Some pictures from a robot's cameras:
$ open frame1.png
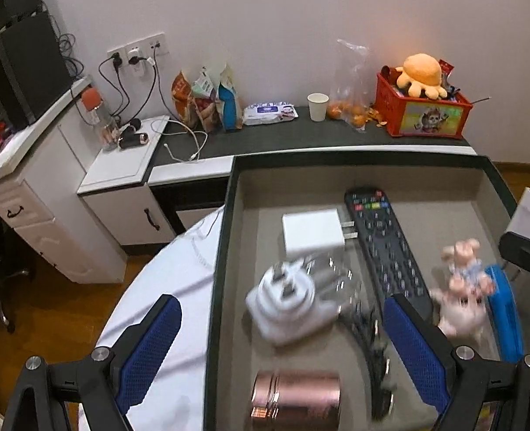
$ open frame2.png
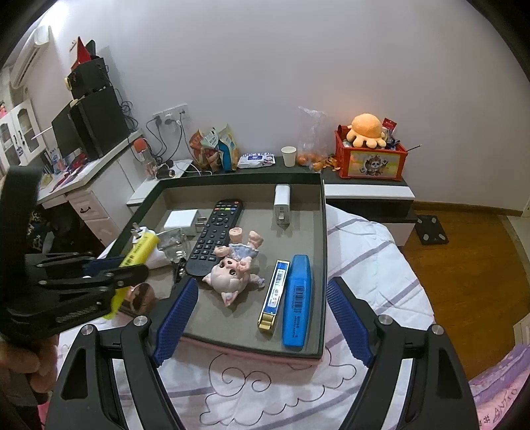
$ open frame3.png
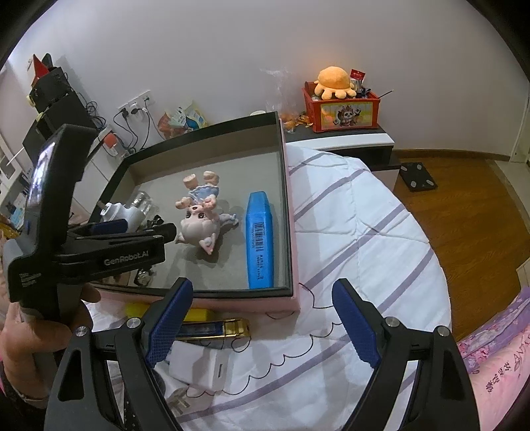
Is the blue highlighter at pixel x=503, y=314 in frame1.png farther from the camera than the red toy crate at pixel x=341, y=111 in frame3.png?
No.

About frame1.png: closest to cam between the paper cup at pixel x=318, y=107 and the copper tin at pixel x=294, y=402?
copper tin

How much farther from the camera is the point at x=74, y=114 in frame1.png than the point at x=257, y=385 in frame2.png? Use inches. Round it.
24

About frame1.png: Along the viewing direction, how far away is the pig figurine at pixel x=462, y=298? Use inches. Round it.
6

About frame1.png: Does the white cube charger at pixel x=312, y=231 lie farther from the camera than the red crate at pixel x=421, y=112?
No.

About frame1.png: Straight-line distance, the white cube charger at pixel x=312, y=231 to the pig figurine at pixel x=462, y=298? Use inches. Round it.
5

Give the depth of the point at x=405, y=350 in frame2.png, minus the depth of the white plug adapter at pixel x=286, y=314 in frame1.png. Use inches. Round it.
-4

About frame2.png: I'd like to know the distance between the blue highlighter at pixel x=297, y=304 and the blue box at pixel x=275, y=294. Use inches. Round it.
1

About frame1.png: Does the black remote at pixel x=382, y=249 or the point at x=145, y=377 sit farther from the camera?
black remote at pixel x=382, y=249

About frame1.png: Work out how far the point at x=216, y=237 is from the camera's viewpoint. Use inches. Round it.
10

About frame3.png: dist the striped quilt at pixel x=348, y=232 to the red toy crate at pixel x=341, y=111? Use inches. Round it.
31

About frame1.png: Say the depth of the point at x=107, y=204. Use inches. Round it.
34

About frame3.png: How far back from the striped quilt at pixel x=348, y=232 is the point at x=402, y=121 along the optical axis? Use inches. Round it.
29

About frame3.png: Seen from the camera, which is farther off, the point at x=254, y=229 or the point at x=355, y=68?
point at x=355, y=68

